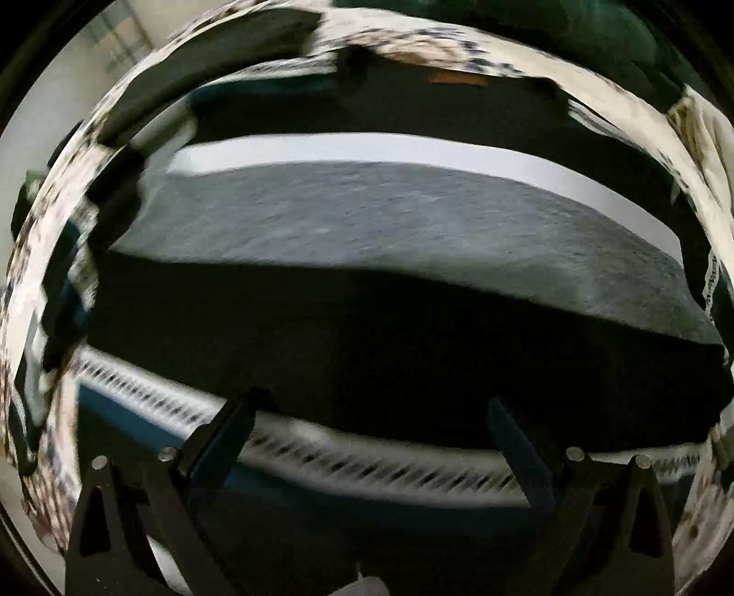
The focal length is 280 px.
<question>How far does the spot at (421, 249) lie from the point of view of this shot? (Unit: inches)</question>
<answer>4.4 in.</answer>
<question>Is the spot at (235, 186) nearer than 2.3 in to the camera or not? (yes/no)</question>
<answer>No.</answer>
<question>Between the spot at (155, 267) and the spot at (157, 206), what's the distance? (Unit: inches)</question>
<answer>2.0 in.</answer>
<question>Along the viewing direction, how far away is the spot at (157, 206)? (Unit: inches)</question>
<answer>5.4 in.</answer>
<question>How much distance separates the camera from the spot at (385, 200)? (Unit: inches)</question>
<answer>4.7 in.</answer>
<question>the depth at the spot at (204, 100)? (Unit: inches)</question>
<answer>6.1 in.</answer>
<question>what is distance between the spot at (235, 186) and the spot at (385, 200)
(Unit: inches)</question>
<answer>3.3 in.</answer>
